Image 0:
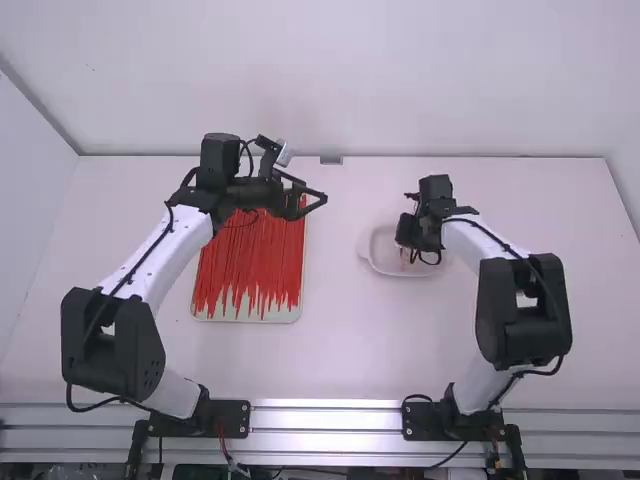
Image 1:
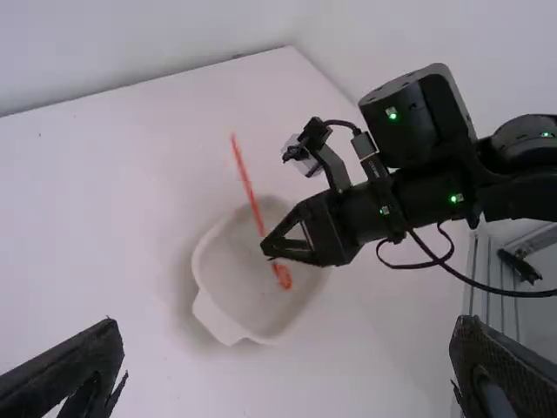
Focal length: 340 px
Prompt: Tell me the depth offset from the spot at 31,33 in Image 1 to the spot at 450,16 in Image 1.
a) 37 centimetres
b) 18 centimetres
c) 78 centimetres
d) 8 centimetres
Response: a) 37 centimetres

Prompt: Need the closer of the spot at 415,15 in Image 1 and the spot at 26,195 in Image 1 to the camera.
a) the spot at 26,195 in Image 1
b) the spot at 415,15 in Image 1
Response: a) the spot at 26,195 in Image 1

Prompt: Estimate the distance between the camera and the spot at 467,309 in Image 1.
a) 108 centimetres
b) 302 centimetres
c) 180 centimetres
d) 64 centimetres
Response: d) 64 centimetres

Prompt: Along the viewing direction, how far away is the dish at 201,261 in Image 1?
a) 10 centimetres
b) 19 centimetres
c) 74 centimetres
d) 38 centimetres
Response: d) 38 centimetres

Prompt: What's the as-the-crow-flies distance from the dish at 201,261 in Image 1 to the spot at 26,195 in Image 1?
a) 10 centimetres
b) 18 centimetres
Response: b) 18 centimetres

